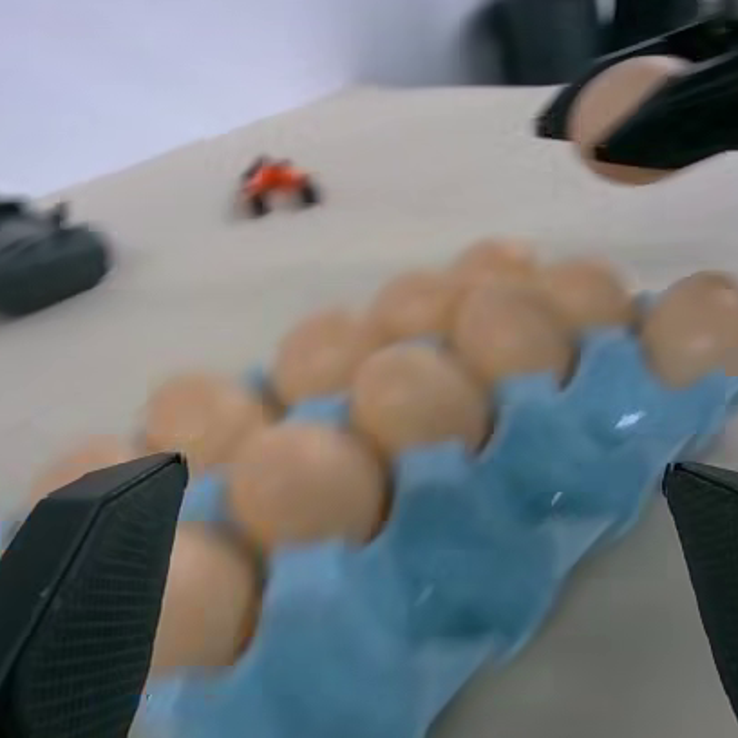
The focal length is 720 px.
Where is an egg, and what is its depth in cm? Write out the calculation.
Location: (411, 397)
Opposite edges: (352, 406), (485, 392)
Size in pixels = √((485 − 352)² + (406 − 392)²) = 134 px
Physical size ≈ 4.2 cm
Distance = focal length × physical size ÷ size in pixels = 720 × 4.2 ÷ 134 = 22.6 cm
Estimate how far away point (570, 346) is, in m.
0.248
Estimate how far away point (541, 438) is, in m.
0.215
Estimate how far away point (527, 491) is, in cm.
20.7
